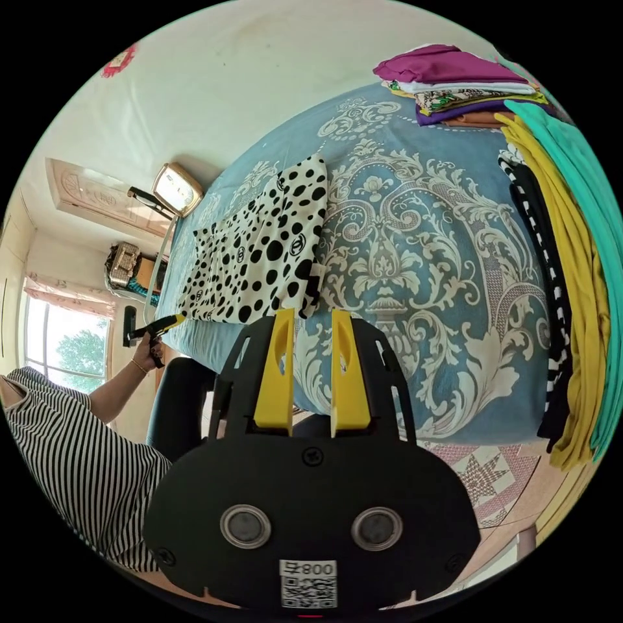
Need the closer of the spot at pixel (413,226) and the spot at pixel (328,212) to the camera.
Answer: spot at pixel (413,226)
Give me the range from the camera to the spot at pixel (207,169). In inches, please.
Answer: 38.3
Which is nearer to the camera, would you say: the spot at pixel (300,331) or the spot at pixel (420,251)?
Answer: spot at pixel (420,251)
